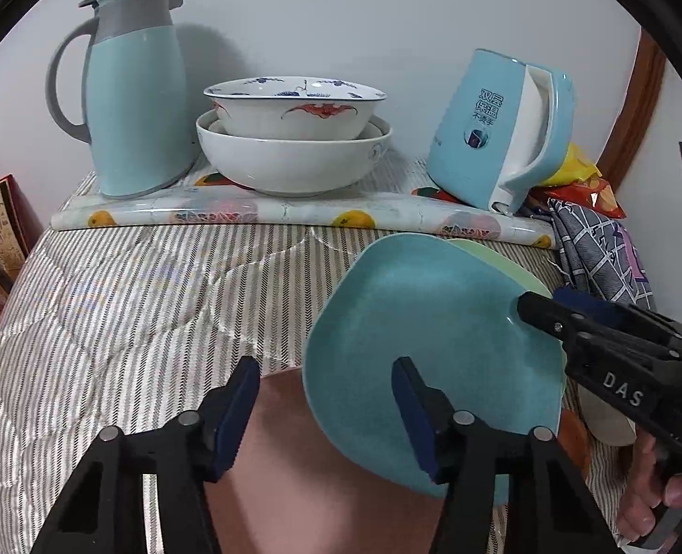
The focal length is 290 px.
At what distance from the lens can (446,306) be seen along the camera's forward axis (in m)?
0.17

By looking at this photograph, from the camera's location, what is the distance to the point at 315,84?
303 millimetres

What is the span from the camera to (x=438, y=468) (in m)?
0.06

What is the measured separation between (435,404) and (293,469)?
0.09m

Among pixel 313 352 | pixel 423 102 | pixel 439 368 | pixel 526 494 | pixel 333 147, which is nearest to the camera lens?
pixel 526 494

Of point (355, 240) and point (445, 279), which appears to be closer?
point (445, 279)

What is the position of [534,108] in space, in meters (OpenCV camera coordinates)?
(0.204, -0.177, 0.208)

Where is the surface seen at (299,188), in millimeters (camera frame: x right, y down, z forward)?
(-35, -75, 234)

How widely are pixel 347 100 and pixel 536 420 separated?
24.8cm

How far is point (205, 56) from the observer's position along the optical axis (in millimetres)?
258

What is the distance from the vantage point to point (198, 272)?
0.20 metres

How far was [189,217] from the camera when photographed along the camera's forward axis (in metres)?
0.22

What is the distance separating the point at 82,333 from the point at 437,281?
261 mm

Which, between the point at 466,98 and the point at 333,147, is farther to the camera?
the point at 466,98

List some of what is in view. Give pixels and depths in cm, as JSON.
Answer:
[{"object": "rolled mat", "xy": [284, 211], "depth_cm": 23.7}, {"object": "blue thermos jug", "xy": [130, 97], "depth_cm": 17.4}, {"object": "blue kettle", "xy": [502, 129], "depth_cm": 24.7}, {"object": "pink plate", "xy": [312, 492], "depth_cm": 11.8}, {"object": "blue plate", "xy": [428, 352], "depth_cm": 15.0}]

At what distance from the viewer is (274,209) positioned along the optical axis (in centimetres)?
23.5

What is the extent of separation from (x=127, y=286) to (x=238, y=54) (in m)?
0.31

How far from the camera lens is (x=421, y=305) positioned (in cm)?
16.5
